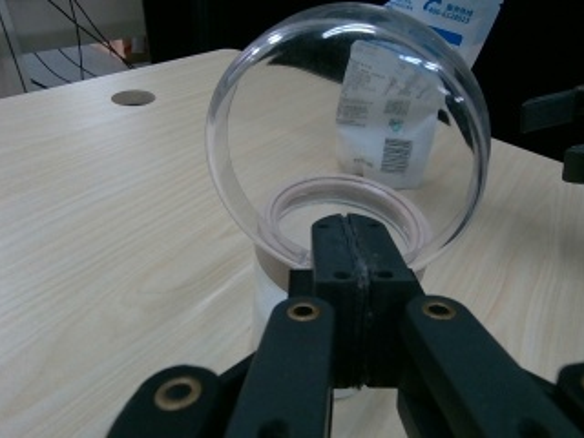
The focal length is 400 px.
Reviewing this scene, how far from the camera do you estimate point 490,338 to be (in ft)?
0.21

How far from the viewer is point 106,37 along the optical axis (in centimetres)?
136.7

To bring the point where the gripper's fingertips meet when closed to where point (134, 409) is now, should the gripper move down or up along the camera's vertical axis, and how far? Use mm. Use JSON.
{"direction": "down", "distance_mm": 20}

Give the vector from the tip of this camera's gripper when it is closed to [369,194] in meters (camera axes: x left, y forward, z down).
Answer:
(-0.008, 0.013, -0.014)

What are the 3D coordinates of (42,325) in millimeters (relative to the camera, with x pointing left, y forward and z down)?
(138, 225, 59)

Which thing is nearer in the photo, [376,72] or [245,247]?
[376,72]

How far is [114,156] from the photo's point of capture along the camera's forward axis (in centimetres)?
36.8

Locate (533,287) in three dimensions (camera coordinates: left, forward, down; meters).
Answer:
(-0.181, 0.284, 0.051)

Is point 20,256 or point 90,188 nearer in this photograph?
point 20,256

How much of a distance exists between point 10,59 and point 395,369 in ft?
5.04

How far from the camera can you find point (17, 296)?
0.24m

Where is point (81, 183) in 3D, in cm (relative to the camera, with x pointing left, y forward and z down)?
(17.2, 33.2, -2.9)

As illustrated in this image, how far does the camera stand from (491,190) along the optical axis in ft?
1.26

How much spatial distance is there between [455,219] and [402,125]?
0.04 m

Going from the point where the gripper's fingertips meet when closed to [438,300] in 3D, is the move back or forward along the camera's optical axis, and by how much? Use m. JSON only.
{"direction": "back", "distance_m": 0.037}

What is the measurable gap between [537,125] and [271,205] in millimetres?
260

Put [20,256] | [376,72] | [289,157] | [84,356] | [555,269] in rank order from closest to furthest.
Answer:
[376,72], [289,157], [84,356], [20,256], [555,269]

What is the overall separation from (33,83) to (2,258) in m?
1.34

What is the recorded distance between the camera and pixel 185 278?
26.2 centimetres

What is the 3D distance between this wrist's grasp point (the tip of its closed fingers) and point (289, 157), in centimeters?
3.1

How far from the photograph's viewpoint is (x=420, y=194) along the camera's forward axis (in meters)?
0.12

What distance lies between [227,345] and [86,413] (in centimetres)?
7.3

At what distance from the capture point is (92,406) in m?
0.19

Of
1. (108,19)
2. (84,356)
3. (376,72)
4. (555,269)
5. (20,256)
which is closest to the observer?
(376,72)

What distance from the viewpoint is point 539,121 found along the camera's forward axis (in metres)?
0.29

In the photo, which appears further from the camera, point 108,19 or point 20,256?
point 108,19
